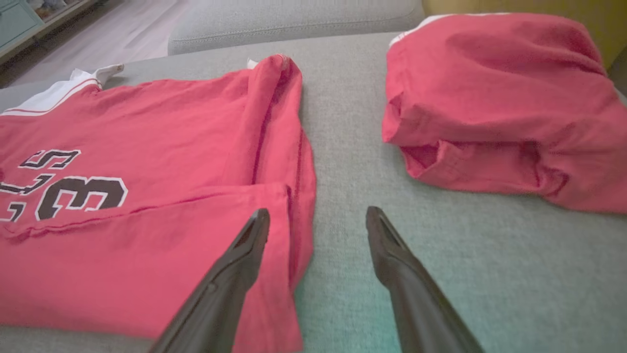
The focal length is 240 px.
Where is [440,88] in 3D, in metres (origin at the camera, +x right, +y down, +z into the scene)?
(0.081, -0.069, 0.153)

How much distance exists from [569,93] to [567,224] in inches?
3.41

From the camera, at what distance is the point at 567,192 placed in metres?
0.133

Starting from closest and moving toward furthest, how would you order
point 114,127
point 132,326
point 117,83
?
point 132,326, point 114,127, point 117,83

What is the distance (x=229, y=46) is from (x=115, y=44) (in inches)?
64.56

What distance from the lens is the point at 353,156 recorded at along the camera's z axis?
0.175m

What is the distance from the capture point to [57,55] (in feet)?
5.125

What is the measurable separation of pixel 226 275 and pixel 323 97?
188mm

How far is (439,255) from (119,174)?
239 millimetres

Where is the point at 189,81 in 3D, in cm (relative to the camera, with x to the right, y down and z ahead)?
(-12.9, -11.9, 24.7)

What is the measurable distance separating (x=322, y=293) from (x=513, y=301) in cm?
9.7

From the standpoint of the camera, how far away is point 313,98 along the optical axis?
219 mm

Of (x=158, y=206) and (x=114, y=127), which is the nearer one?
(x=158, y=206)

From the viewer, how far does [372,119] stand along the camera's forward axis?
19.5cm

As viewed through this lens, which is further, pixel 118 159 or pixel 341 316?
pixel 118 159

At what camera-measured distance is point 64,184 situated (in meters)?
0.192

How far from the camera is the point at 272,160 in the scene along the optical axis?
17.1 centimetres

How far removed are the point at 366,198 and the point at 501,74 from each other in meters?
0.121

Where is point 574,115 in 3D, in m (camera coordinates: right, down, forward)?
(0.145, -0.045, 0.127)

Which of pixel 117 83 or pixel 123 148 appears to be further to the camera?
pixel 117 83

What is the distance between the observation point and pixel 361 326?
120 mm

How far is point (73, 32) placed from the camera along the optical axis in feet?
5.979

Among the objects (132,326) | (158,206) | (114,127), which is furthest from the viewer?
(114,127)
